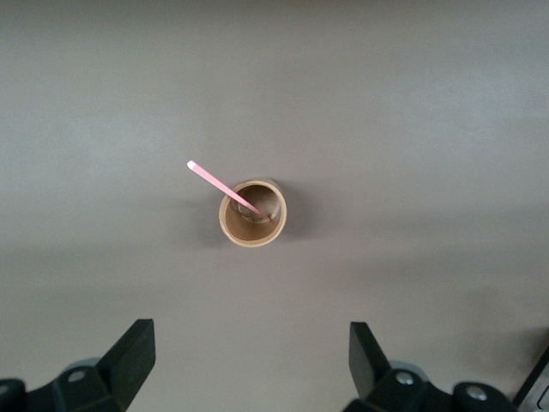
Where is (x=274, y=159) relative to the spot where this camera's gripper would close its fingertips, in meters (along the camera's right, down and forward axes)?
(0.008, -0.134, 0.351)

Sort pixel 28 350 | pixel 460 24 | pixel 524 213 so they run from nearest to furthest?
1. pixel 460 24
2. pixel 524 213
3. pixel 28 350

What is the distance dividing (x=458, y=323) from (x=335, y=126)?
386 millimetres

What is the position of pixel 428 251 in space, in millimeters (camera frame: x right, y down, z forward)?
(245, 71, 534)

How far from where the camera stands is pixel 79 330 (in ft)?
1.828

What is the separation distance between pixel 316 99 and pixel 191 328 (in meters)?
0.421

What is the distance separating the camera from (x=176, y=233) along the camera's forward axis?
53.2 centimetres

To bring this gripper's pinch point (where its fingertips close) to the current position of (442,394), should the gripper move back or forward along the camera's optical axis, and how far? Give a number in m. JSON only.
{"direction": "back", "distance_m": 0.060}

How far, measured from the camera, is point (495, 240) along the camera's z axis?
1.741ft

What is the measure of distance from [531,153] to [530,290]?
0.738 feet

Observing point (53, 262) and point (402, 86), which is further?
point (53, 262)

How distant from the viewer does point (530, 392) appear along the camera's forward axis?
0.561 metres

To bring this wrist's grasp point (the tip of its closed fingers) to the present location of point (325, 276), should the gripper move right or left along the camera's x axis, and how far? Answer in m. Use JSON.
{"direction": "right", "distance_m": 0.090}

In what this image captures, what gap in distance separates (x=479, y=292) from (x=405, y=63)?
15.17 inches

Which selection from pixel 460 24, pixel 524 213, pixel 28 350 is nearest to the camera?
pixel 460 24

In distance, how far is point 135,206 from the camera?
526 mm

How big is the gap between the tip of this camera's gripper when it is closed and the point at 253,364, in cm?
45.3

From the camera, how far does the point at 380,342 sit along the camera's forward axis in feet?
1.829

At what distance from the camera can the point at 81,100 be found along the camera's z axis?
0.503 metres

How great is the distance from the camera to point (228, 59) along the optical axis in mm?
494

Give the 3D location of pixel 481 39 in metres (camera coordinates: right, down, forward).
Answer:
(0.304, -0.250, 0.488)

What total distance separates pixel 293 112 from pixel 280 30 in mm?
120

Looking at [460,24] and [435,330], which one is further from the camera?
[435,330]

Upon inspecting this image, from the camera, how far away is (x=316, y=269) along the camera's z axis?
539mm

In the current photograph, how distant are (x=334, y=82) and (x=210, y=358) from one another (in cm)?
49.2

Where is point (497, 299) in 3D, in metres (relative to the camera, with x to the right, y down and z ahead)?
(0.367, 0.152, 0.545)
